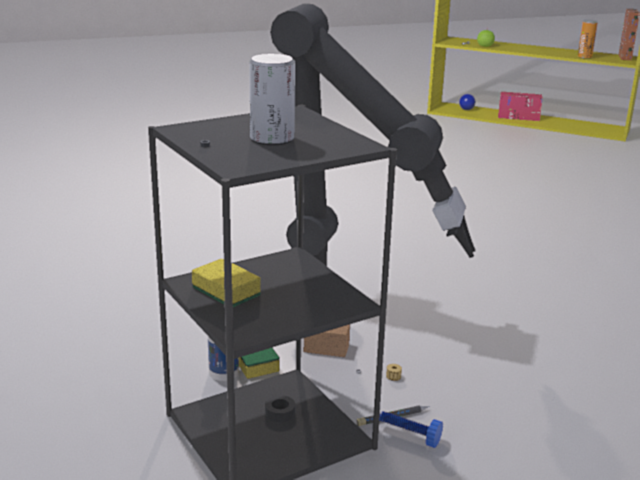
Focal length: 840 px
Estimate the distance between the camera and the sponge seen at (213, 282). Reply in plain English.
Looks like 1.35 metres.
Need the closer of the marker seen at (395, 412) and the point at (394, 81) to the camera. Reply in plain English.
That would be the marker seen at (395, 412).
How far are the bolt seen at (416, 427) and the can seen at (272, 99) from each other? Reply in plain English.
My estimate is 0.64 metres.
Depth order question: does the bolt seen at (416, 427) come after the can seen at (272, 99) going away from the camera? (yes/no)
yes
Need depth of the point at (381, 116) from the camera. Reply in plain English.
It's about 1.65 metres away.
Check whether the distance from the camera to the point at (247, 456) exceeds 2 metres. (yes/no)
no
